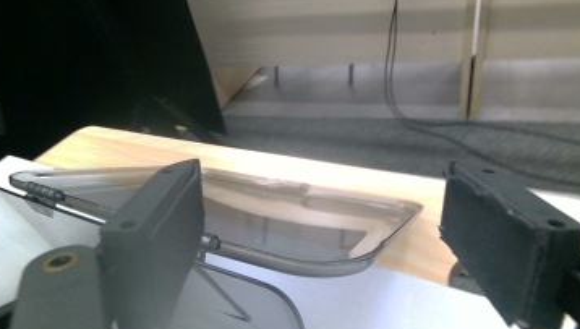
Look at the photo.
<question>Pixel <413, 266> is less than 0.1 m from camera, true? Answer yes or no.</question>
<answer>No</answer>
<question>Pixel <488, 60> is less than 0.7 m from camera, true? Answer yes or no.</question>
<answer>No</answer>
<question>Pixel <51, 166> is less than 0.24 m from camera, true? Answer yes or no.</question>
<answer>No</answer>
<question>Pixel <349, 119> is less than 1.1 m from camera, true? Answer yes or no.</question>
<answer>No</answer>
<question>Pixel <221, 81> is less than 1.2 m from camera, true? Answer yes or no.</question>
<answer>No</answer>
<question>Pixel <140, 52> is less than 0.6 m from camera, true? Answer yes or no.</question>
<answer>No</answer>
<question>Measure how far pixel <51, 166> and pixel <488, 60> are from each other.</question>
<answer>1.262 m</answer>
